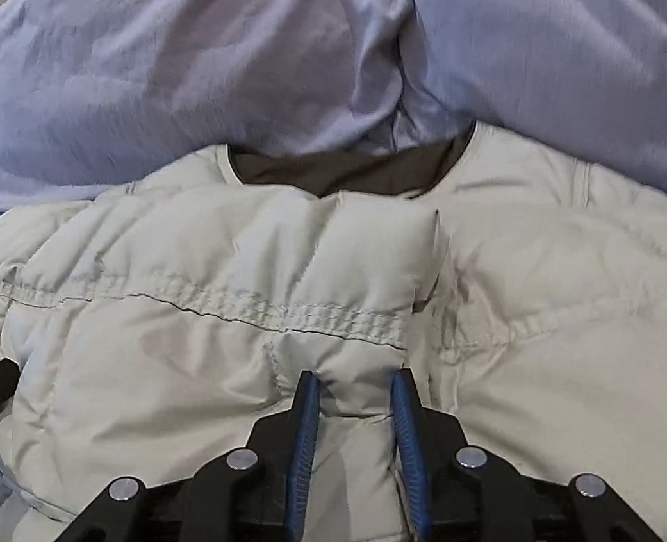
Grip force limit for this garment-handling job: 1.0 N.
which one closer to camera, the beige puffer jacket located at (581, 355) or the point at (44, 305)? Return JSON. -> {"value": "beige puffer jacket located at (581, 355)"}
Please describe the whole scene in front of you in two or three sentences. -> A pale beige, padded garment with stitched seams is spread out, with a dark brown lining showing at its neckline. Behind it is a wrinkled, bluish-purple fabric. My two black gripper fingers with blue inner pads reach in from the bottom of the view.
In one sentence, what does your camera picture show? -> It shows my gripper's fingers over a light beige padded jacket lying against crumpled lavender-blue fabric.
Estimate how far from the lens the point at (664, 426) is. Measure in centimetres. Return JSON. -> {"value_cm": 7.4}
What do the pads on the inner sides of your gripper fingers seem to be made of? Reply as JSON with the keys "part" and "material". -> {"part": "inner finger pads", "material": "ridged blue rubber or plastic"}
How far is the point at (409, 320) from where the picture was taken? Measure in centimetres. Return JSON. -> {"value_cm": 12.2}
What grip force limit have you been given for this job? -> My grip force limit for this job is 1.0 N.
